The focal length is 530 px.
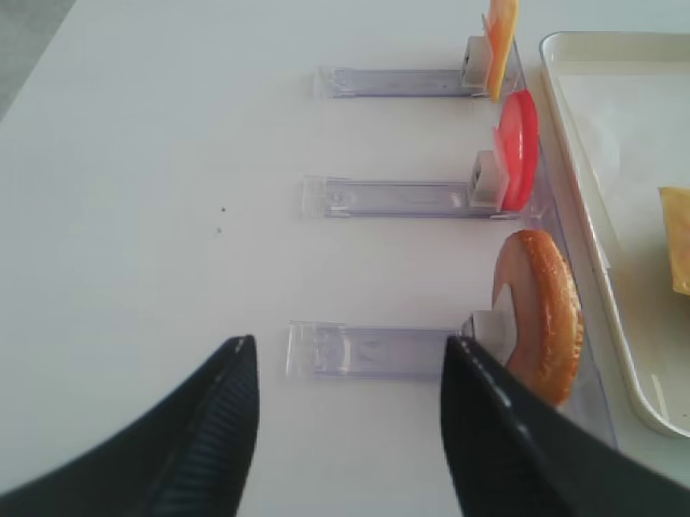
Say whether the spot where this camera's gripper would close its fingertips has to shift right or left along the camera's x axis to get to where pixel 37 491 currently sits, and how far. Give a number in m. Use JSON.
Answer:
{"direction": "left", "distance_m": 0.037}

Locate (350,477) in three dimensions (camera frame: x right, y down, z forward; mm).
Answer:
(3, 132, 290)

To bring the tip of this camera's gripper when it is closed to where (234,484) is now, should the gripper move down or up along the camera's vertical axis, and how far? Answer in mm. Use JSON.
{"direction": "down", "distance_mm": 19}

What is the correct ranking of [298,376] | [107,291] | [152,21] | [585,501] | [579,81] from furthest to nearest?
1. [152,21]
2. [579,81]
3. [107,291]
4. [298,376]
5. [585,501]

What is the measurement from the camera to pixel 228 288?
1.188 feet

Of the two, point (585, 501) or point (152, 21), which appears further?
point (152, 21)

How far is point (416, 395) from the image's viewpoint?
315 mm

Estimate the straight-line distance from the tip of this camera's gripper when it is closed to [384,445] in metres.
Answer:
0.20

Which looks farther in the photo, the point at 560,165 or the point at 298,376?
the point at 560,165

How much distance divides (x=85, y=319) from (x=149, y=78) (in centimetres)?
25.1

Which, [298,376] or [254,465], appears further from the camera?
[298,376]

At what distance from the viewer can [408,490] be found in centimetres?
28.6

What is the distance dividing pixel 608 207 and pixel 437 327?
0.17m

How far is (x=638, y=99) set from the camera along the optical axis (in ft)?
1.51

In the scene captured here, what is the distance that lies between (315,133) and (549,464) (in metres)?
0.40

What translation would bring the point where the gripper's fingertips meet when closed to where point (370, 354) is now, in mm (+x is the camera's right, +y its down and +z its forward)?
(14, 47, 210)

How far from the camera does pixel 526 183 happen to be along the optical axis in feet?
1.12

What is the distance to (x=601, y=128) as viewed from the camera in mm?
443

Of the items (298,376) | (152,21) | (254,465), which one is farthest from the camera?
(152,21)

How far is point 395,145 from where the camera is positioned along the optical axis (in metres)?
0.44

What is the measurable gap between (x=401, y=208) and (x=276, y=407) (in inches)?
6.76

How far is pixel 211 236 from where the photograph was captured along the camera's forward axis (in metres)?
0.39

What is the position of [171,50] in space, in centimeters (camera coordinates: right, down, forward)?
(-17.1, -18.3, 52.3)

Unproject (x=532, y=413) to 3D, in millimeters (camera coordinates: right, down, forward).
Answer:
(29, 28, 84)

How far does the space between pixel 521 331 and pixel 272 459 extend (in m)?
0.15

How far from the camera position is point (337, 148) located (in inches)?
17.29

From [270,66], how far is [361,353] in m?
0.30
